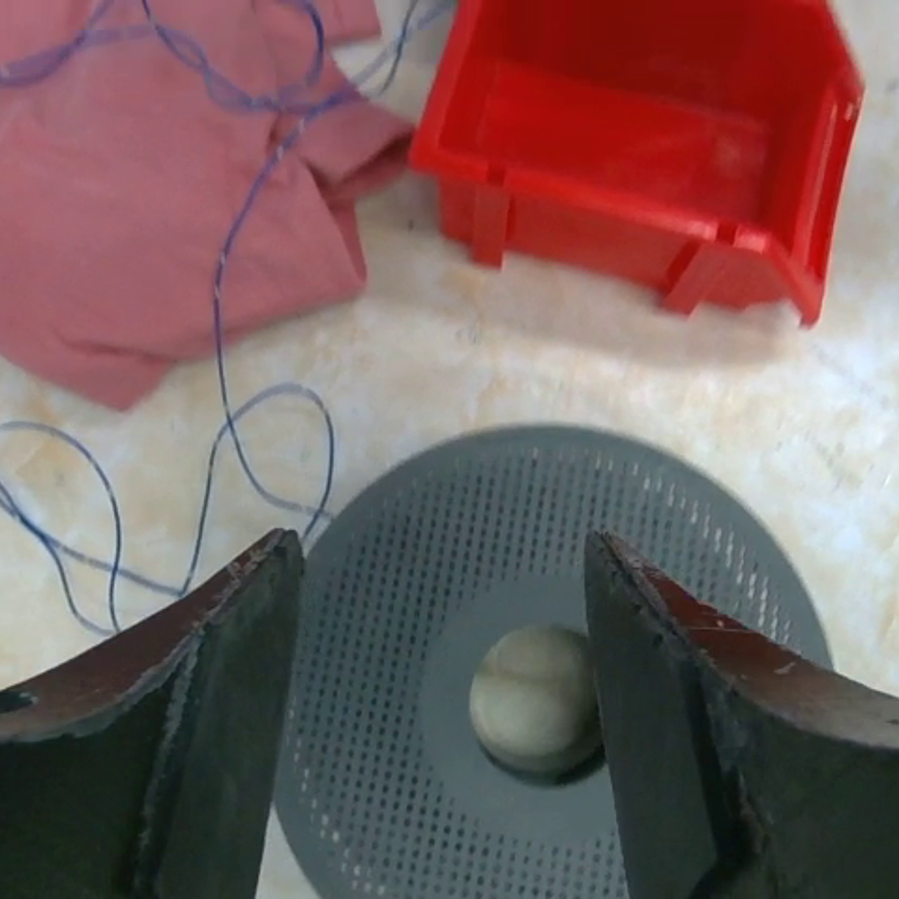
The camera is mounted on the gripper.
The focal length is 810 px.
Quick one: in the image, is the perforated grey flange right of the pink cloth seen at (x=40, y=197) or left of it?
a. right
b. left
a. right
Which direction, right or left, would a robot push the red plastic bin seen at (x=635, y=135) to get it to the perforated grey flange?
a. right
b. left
b. left
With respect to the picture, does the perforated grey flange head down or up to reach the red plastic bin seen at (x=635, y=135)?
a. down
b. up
b. up
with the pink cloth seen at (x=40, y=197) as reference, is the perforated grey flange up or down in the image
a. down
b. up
a. down
